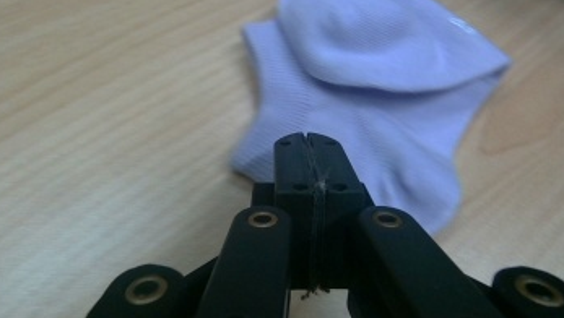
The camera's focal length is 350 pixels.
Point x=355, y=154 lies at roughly 110 mm from the camera.
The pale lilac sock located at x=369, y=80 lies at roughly 121 mm from the camera.
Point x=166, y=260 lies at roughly 106 mm from the camera.
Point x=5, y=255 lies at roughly 102 mm from the camera.
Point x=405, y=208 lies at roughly 104 mm from the camera.
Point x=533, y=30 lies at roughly 172 mm from the camera.
